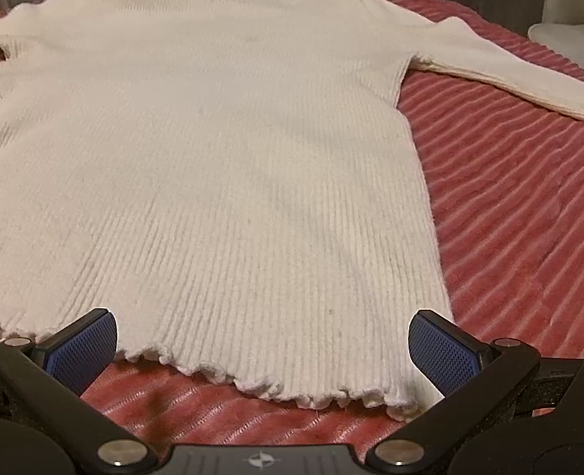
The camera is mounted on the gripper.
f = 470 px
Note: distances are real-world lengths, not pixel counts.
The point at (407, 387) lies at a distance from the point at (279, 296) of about 0.076 m.
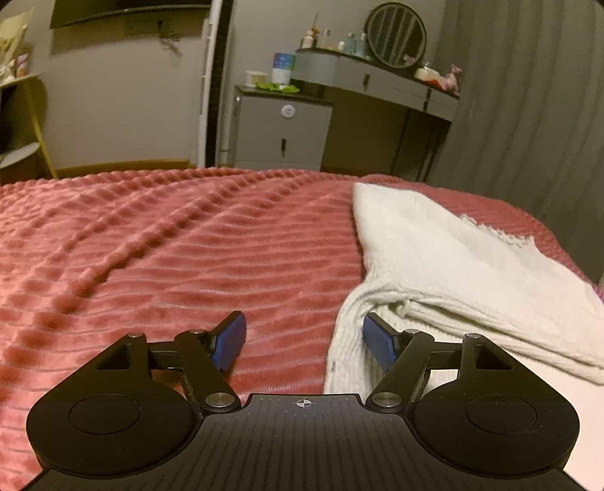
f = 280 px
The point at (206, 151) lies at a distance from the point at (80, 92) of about 0.864 m.
